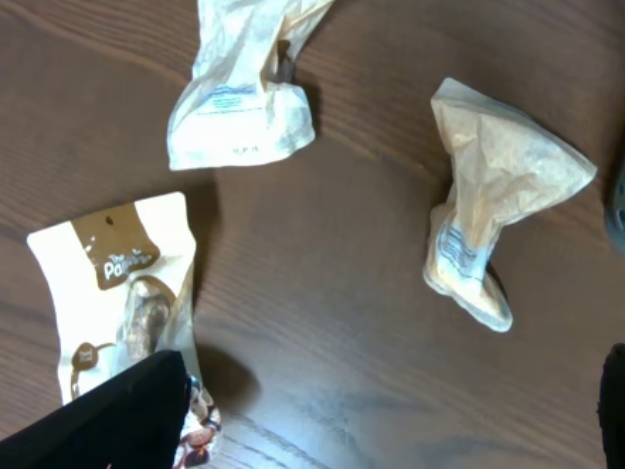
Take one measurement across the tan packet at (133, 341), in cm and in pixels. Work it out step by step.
Physical size ≈ 11.1 cm
Edges: (60, 357), (191, 329)
Size in the image = √((191 − 60)² + (357 − 329)²) = 134 px
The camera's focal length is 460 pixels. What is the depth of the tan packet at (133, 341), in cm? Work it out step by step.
Depth = focal length × physical size / size in the image = 460 × 11.1 / 134 = 38.1 cm
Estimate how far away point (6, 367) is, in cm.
38.5
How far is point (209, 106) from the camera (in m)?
0.39
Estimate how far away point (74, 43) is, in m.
0.45
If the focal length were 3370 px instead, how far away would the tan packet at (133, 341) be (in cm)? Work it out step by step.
Depth = focal length × physical size / size in the image = 3370 × 11.1 / 134 = 279.2 cm
